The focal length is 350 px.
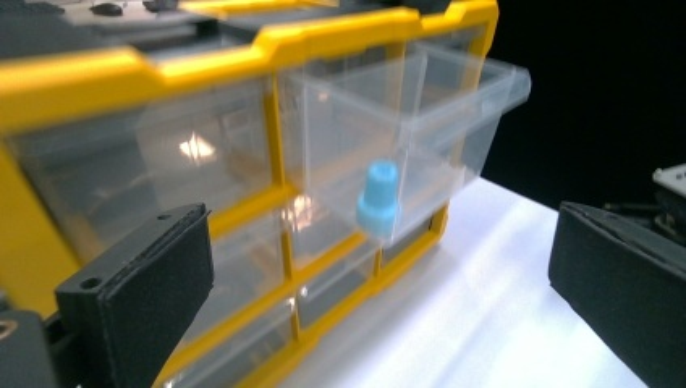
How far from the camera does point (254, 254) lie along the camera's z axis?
256 millimetres

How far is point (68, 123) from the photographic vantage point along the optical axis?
0.140 m

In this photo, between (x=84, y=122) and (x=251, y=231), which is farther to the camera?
(x=251, y=231)

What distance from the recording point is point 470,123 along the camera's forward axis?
0.176m

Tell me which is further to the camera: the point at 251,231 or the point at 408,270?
the point at 408,270

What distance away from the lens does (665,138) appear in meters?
0.834

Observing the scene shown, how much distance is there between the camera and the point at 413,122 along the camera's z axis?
0.148 metres

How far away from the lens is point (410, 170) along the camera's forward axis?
175mm

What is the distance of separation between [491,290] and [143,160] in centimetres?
41.7

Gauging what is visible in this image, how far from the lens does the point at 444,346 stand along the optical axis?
0.380 meters

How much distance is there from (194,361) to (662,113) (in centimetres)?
107.3

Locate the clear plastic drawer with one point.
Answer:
(405,138)

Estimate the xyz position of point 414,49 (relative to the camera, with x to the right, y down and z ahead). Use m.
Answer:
(0.054, -0.108, 0.262)

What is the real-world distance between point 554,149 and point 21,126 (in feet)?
3.807

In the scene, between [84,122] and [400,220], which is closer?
[84,122]

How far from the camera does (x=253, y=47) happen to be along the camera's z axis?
0.608 ft

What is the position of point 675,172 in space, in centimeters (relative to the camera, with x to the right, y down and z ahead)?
(33.6, -2.2, 35.3)

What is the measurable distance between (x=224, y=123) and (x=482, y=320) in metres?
0.364
